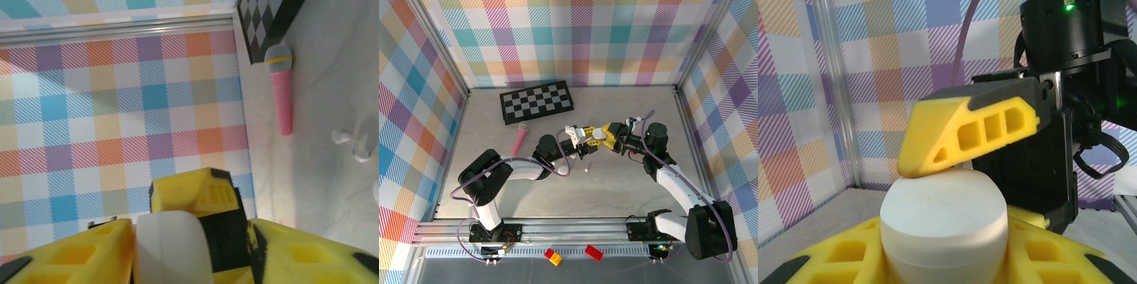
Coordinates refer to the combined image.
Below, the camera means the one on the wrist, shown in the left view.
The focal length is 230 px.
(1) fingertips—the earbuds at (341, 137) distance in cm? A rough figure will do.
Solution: Around 32 cm to the earbuds at (341, 137).
